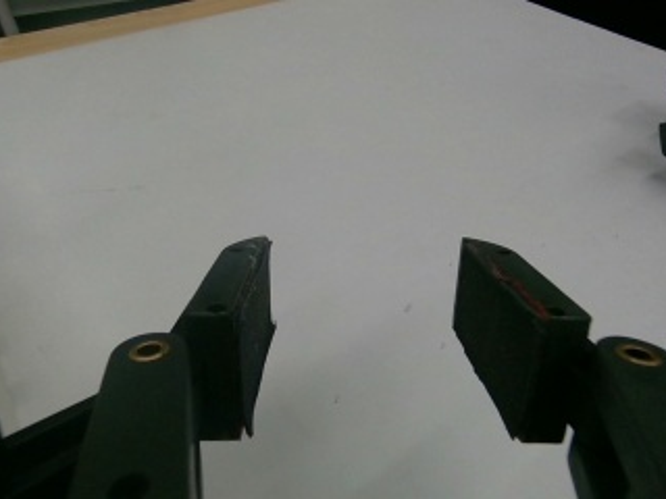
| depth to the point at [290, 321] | 7.5 in |
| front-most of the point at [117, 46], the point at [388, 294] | the point at [388, 294] |
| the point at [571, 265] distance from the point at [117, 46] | 13.8 in |
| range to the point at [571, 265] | 8.9 in |
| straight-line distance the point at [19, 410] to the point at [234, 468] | 3.1 in |
